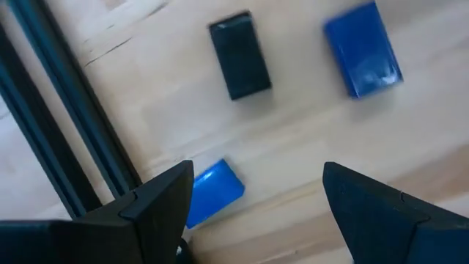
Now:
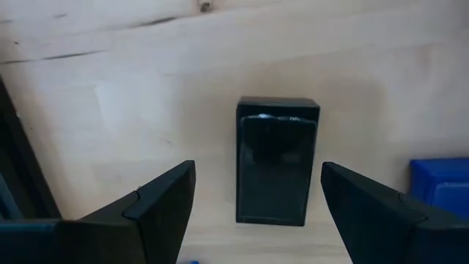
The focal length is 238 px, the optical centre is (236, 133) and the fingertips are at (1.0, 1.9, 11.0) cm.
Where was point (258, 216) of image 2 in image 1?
[241, 89]
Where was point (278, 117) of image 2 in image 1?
[229, 23]
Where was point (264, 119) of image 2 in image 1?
[223, 27]
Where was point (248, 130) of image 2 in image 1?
[217, 37]
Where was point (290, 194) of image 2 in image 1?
[254, 67]
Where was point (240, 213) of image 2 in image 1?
[231, 91]
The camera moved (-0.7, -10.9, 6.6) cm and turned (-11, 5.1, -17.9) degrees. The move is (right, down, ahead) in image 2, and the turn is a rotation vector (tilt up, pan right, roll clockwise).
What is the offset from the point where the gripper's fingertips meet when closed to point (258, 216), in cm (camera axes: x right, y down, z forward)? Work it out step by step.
Same point in image 1: (241, 89)
Lens distortion: small
With the camera's turn undone = (241, 89) rotated by (11, -5.1, 17.9) degrees = (241, 41)
Parallax in y = 41 - 216 = -175 px
Pixels from centre = 41 - 133 = -92 px
Depth = (focal length * move down - pixels from centre * move ahead) / parallax = (238 * (-10.9) - (-92) * 6.6) / (-175) = (-2594.2 - (-607.2)) / (-175) = -1987 / (-175) = 11.4 cm
Right of the camera = (x - centre x) * depth / focal length = (258 - 236) * 11.4 / 238 = 1.1 cm
Down from the camera = (y - centre y) * depth / focal length = (216 - 133) * 11.4 / 238 = 4.0 cm
From the fingertips = (right, down, depth) - fingertips = (1.1, 4.0, 11.4) - (1.0, 1.9, 11.0) = (0.1, 2.1, 0.4) cm
Between the fingers? no
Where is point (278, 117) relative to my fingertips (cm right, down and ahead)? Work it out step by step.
Same point in image 1: (229, 23)
Lens distortion: small
With the camera's turn undone = (229, 23) rotated by (11, -5.1, 17.9) degrees = (252, -38)
Parallax in y = -38 - 117 = -155 px
Pixels from centre = -38 - 133 = -171 px
Depth = (focal length * move down - pixels from centre * move ahead) / parallax = (238 * (-10.9) - (-171) * 6.6) / (-155) = (-2594.2 - (-1128.6)) / (-155) = -1465.6 / (-155) = 9.5 cm
Right of the camera = (x - centre x) * depth / focal length = (278 - 236) * 9.5 / 238 = 1.7 cm
Down from the camera = (y - centre y) * depth / focal length = (117 - 133) * 9.5 / 238 = -0.6 cm
From the fingertips = (right, down, depth) - fingertips = (1.7, -0.6, 9.5) - (1.0, 1.9, 11.0) = (0.7, -2.5, -1.5) cm
Between the fingers? no
